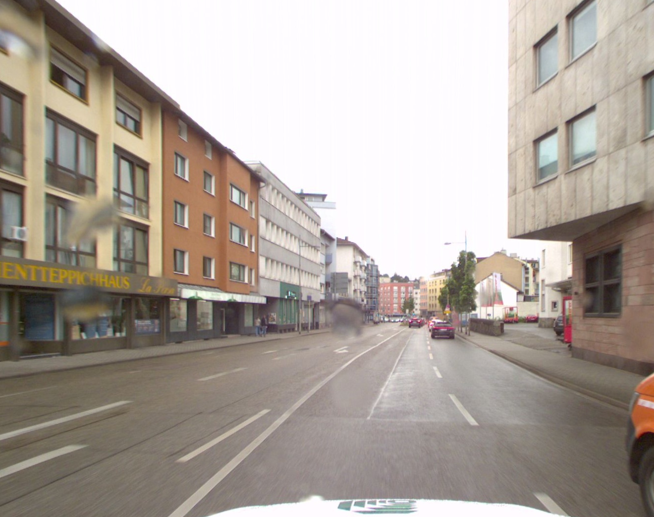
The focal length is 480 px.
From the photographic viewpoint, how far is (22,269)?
56.0ft

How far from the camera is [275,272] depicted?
46277 millimetres

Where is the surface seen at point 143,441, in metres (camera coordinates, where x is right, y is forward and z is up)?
(-2.30, 6.08, -2.30)

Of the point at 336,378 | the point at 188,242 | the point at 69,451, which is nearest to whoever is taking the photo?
the point at 69,451

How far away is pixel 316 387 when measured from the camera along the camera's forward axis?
420 inches

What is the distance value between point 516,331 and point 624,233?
2825cm

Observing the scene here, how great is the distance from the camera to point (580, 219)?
1427 centimetres

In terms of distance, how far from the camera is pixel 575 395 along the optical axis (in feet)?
31.5

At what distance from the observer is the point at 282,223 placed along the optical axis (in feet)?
159

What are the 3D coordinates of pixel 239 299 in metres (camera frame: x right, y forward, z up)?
(-6.10, 34.80, -2.95)

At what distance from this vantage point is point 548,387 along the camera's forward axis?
10.8 meters

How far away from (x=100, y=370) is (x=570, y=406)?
14475 mm

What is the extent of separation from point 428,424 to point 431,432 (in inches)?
16.7

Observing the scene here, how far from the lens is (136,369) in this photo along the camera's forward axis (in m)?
16.3

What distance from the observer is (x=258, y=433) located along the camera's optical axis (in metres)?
6.49

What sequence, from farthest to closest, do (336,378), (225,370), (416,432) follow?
(225,370) → (336,378) → (416,432)

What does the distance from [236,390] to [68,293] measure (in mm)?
12671

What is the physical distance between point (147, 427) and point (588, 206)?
13001mm

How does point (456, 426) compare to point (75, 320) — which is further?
point (75, 320)

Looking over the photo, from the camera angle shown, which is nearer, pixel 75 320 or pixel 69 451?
pixel 69 451

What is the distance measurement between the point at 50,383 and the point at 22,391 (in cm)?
116

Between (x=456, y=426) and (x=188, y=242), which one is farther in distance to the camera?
(x=188, y=242)

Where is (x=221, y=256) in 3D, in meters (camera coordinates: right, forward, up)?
(-7.09, 34.11, 0.00)
